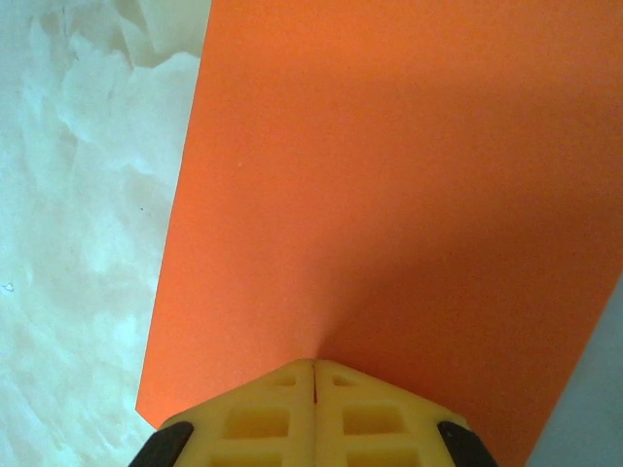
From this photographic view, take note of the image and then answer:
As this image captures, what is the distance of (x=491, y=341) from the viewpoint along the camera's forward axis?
7.3cm

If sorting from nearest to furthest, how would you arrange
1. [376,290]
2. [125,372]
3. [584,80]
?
[584,80]
[376,290]
[125,372]

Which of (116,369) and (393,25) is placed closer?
(393,25)

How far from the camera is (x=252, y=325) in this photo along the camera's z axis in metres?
0.098

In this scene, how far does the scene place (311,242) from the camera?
88mm

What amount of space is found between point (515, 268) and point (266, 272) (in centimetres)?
5.4

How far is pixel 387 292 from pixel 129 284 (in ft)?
0.275

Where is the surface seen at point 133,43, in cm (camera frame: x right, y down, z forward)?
(-5.0, -5.5, 10.7)

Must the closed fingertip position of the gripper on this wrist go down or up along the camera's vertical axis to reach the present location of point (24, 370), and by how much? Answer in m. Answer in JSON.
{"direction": "down", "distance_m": 0.020}

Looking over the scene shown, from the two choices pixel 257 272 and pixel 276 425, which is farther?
pixel 257 272

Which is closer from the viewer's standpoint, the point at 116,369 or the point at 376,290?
the point at 376,290

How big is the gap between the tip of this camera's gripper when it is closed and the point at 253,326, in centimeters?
2.1

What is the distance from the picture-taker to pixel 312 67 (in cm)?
8.2

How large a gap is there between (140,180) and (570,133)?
106 millimetres

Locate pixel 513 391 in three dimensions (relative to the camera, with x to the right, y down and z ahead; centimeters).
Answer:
(3.9, 2.9, 7.2)

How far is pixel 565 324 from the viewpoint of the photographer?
0.067 m

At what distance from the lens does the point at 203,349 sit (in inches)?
4.25

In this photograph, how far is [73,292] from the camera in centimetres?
13.5

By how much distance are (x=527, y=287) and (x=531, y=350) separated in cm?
1.2

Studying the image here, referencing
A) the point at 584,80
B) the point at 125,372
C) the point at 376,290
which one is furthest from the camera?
the point at 125,372

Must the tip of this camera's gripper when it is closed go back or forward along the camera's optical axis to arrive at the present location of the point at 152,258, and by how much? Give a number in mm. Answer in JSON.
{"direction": "forward", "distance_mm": 22}

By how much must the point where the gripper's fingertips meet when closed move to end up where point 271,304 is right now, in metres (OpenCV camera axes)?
(-0.011, -0.019, 0.001)

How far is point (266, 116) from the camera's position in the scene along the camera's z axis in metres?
0.089

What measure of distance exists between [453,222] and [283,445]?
0.161 ft

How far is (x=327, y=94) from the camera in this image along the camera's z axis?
0.268 feet

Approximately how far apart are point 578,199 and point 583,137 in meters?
0.010

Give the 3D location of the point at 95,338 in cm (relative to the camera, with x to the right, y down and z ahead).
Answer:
(-7.5, 3.5, 13.3)
